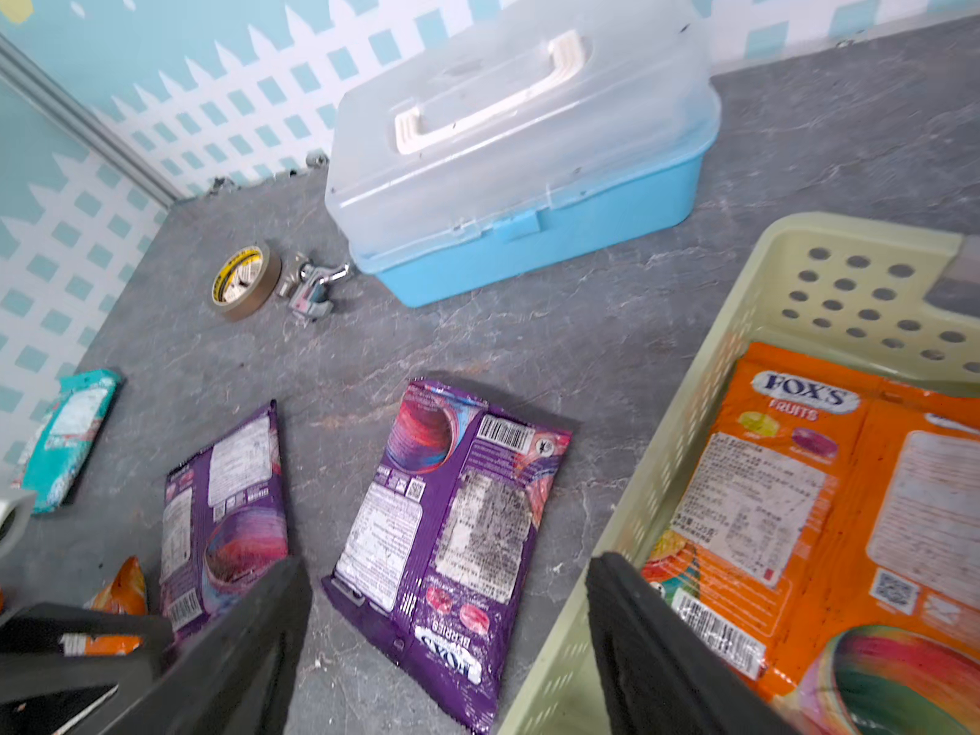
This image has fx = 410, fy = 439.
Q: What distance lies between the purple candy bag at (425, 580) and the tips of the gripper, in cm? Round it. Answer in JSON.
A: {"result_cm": 18}
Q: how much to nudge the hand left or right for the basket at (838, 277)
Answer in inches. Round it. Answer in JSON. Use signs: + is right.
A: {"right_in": 7}
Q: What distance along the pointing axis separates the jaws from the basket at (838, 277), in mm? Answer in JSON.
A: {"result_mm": 135}
